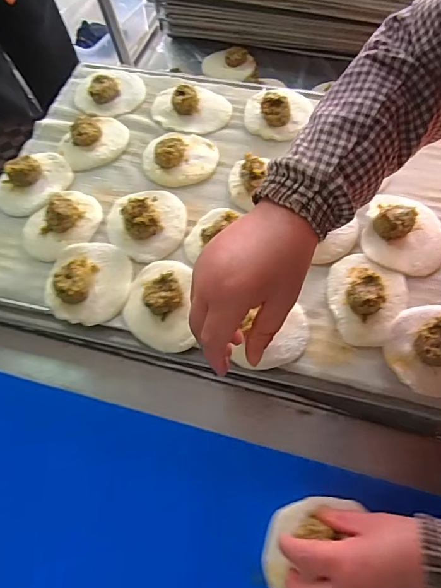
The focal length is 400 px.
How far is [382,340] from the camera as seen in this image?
0.407 meters

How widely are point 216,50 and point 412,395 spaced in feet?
2.309

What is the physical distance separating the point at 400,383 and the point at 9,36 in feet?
3.985

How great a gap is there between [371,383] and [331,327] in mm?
66

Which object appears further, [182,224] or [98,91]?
[98,91]

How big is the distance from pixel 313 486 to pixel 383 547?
9.1 centimetres

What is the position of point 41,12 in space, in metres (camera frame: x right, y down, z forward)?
(-0.474, -0.765, 1.050)

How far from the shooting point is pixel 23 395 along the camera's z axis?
0.480 m

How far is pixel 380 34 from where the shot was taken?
309 mm

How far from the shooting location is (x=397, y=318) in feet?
1.339

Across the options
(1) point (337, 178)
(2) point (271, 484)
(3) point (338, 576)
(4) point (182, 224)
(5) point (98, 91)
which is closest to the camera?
(1) point (337, 178)

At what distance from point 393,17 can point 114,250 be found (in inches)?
14.36

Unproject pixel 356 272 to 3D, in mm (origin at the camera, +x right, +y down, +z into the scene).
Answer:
(154, -29, 438)

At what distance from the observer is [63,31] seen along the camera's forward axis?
113.7 cm

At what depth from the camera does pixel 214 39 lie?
732 millimetres

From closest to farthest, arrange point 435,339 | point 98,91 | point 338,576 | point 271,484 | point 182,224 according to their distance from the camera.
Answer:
point 338,576 → point 435,339 → point 271,484 → point 182,224 → point 98,91

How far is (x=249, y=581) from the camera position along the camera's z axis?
15.88 inches

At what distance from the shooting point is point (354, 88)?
0.965ft

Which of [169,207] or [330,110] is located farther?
[169,207]

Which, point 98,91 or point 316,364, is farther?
point 98,91

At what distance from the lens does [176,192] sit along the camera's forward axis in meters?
0.510

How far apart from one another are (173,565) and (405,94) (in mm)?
469

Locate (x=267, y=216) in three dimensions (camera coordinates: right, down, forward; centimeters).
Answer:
(3.6, -5.9, 28.9)
